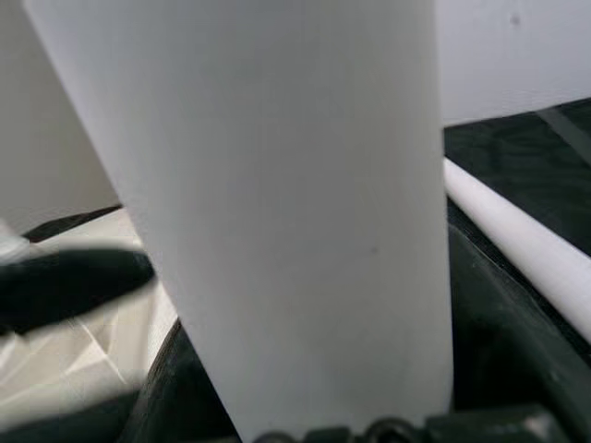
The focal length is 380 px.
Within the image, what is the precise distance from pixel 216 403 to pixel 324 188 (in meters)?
0.041

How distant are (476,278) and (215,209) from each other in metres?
0.045

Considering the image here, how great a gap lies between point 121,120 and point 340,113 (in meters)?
0.029

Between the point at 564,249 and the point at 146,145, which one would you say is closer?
the point at 146,145

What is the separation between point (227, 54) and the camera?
4.3 centimetres

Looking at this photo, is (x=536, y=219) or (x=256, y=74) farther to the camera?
(x=536, y=219)

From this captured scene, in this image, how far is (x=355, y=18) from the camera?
0.139 feet

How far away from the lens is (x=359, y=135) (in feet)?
0.155

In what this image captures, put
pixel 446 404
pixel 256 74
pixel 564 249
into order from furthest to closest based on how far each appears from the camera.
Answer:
1. pixel 564 249
2. pixel 446 404
3. pixel 256 74

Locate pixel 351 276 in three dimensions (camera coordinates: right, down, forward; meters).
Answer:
(0.008, 0.009, 0.055)

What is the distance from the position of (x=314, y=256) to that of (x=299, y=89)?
0.073 ft

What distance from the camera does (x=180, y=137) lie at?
4.7 centimetres

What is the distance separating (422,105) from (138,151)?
3.9 centimetres

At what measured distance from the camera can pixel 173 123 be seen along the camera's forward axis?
47 mm

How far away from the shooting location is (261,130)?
0.046m

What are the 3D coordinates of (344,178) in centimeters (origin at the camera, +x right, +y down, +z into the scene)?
(0.6, -0.5, 4.9)

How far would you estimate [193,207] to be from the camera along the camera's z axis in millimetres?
51

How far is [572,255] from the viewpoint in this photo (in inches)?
9.40

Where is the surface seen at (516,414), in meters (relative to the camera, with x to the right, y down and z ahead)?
(0.031, 0.028, 0.053)

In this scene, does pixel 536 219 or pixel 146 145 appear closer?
pixel 146 145

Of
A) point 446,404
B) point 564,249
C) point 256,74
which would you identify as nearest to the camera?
point 256,74

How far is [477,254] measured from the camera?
0.069 metres

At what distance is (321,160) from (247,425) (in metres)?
0.045
